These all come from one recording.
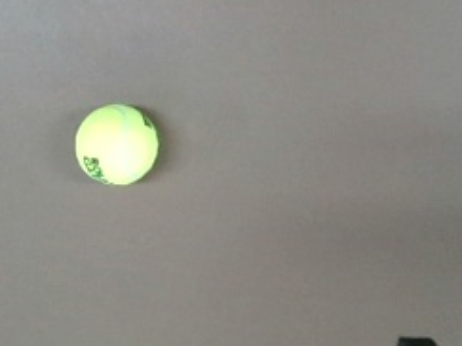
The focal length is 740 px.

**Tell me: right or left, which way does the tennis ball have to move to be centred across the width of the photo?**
right

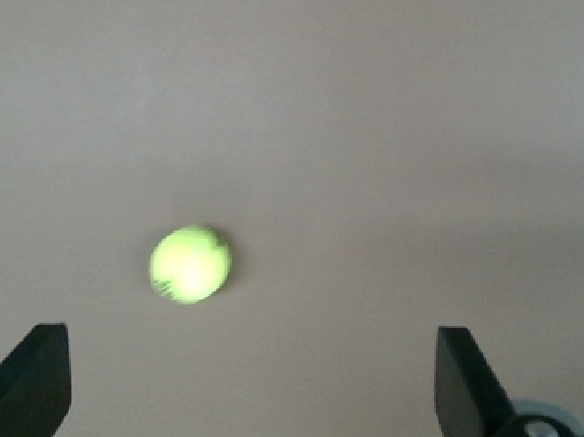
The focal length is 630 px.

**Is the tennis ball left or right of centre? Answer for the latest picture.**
left

